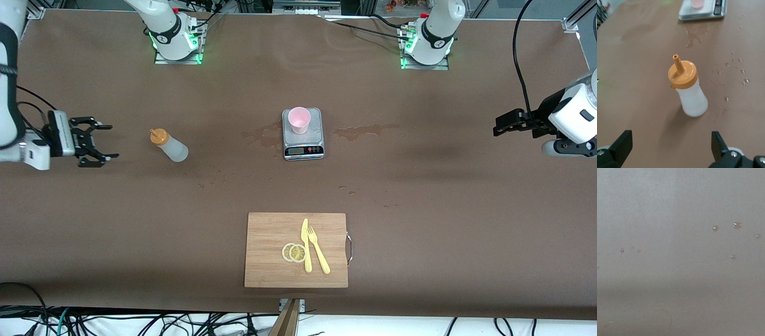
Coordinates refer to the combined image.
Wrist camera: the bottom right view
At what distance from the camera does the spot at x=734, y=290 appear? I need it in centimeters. It's 57.5 cm away.
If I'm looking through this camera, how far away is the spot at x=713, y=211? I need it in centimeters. The spot at x=713, y=211 sits about 55.7 cm away.
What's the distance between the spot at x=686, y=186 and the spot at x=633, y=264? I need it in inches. About 6.1 in.
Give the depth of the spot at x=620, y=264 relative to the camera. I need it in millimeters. Estimated at 536 mm.
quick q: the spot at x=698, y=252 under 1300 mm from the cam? yes
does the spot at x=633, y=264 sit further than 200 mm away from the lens yes
